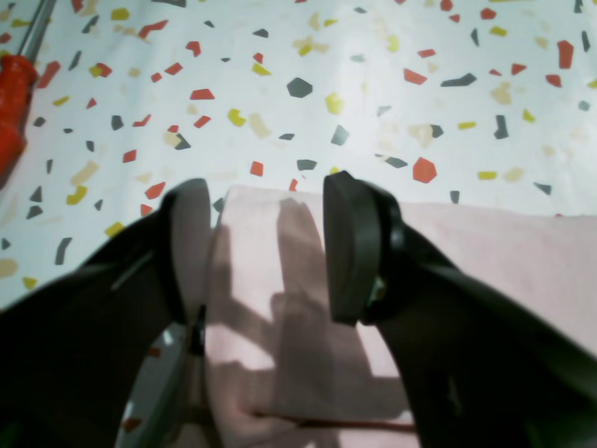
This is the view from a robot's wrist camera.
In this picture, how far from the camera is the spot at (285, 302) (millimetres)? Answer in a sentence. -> From the lens, the spot at (285, 302) is about 155 mm away.
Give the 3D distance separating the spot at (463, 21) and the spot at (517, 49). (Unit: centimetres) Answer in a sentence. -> The distance from the spot at (463, 21) to the spot at (517, 49) is 3.5 cm.
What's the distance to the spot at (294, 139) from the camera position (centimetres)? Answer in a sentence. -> In this image, the depth of the spot at (294, 139) is roughly 19.0 cm.
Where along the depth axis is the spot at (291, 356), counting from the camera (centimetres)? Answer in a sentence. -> The estimated depth of the spot at (291, 356) from the camera is 14.6 cm.
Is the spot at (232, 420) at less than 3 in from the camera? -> no
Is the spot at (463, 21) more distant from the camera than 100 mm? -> yes
